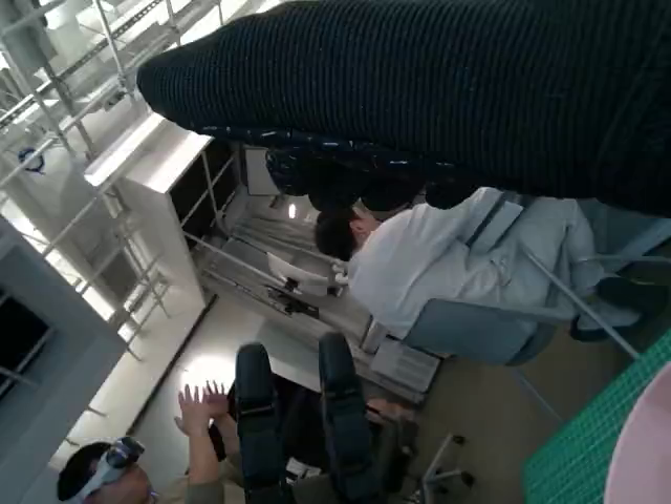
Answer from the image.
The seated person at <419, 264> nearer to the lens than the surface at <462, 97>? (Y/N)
N
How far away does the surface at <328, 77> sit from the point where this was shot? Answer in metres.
Approx. 0.077 metres
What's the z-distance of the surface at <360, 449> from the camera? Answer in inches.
Approx. 6.0 inches
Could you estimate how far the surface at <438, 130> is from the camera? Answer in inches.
Approx. 2.9 inches
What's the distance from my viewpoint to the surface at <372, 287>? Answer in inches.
Approx. 43.6 inches
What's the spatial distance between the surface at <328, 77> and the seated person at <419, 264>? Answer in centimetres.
Approx. 100.0 centimetres
